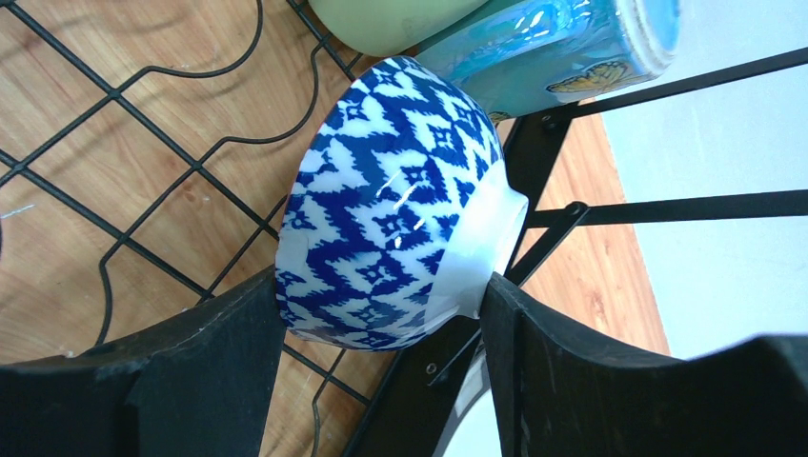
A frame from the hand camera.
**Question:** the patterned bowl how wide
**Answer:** 6.8cm

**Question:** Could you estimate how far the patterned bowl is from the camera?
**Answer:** 11.0cm

